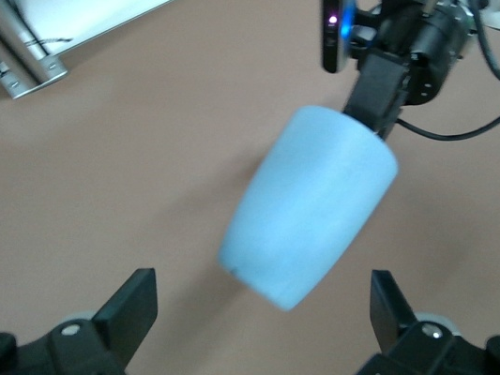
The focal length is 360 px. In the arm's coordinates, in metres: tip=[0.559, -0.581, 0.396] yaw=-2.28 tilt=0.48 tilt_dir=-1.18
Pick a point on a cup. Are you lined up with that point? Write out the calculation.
Cup: pixel (308, 205)
Where the gripper would land: (254, 290)
Error right in the image ≈ 0.029 m
Error up in the image ≈ 0.045 m
Image right, in the arm's axes = (cos(yaw), sin(yaw)) = (cos(-2.28), sin(-2.28)) = (-0.651, -0.759)
Image up, in the arm's axes = (-sin(yaw), cos(yaw)) = (0.759, -0.651)
Move = error right × image right + error up × image up = 0.029 × (-0.651, -0.759) + 0.045 × (0.759, -0.651) = (0.015, -0.051) m
Target = tip + move = (0.559, -0.581) + (0.015, -0.051) = (0.574, -0.632) m
Length of the move = √(0.015² + (-0.051)²) = 0.053 m
Lined up (within 0.02 m)? 0.053 ≥ 0.02, so no
